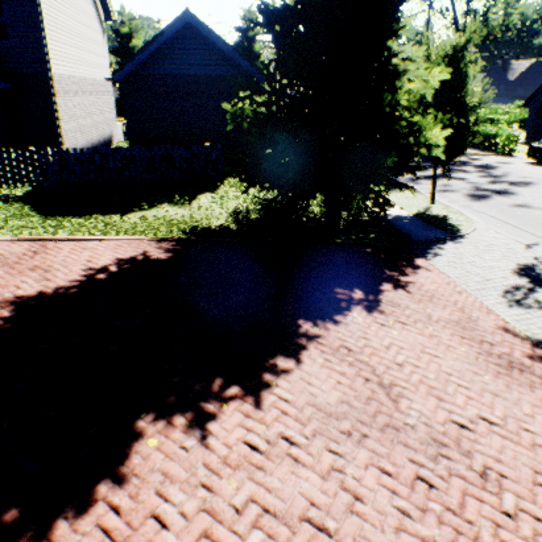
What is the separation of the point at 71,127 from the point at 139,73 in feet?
12.5

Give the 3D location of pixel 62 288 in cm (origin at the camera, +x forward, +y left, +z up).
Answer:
(818, 376, -25)

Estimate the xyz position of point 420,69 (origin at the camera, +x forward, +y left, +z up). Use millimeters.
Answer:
(10123, -3893, 5263)

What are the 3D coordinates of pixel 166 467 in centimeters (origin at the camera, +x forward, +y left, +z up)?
(465, 102, -194)

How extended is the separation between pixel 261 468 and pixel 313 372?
71.8 inches

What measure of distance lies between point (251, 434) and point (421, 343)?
11.6ft

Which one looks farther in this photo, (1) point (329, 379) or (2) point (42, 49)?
(2) point (42, 49)

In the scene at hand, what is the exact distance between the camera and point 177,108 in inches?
640

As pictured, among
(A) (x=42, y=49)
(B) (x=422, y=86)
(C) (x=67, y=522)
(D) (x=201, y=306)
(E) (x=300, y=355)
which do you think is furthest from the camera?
(A) (x=42, y=49)

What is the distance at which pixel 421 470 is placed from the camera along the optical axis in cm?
479

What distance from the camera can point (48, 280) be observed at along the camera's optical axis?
27.7 feet

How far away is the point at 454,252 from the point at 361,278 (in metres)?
3.68

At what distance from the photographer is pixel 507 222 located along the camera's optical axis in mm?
14010

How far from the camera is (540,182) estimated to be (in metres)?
19.9

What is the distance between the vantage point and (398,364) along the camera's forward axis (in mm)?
6594

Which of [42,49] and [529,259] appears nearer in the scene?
[529,259]

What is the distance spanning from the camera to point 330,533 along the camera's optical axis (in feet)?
13.4

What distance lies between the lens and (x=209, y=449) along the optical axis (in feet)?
16.1

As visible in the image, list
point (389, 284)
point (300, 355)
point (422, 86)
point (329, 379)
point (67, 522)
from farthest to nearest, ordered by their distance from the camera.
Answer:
1. point (422, 86)
2. point (389, 284)
3. point (300, 355)
4. point (329, 379)
5. point (67, 522)

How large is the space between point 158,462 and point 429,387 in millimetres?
3706

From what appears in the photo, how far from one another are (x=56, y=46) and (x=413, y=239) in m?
14.8

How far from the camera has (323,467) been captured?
15.6 ft
